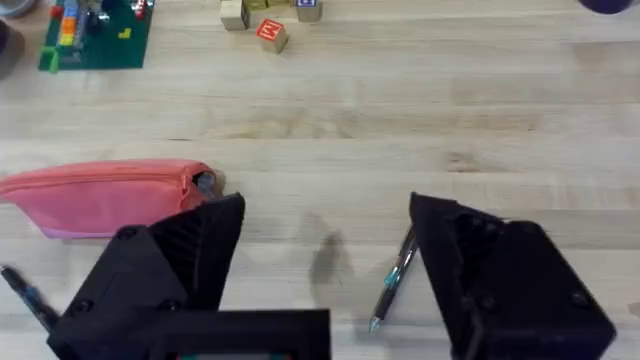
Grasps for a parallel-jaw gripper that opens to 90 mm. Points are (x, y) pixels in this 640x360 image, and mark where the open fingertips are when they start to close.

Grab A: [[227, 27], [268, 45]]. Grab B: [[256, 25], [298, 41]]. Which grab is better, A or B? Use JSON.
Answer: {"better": "B", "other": "finger_hits_object"}

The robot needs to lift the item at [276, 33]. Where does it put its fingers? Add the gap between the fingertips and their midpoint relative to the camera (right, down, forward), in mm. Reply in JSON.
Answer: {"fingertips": [[252, 27], [298, 45]], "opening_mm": 77, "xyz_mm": [-70, -197, 522]}

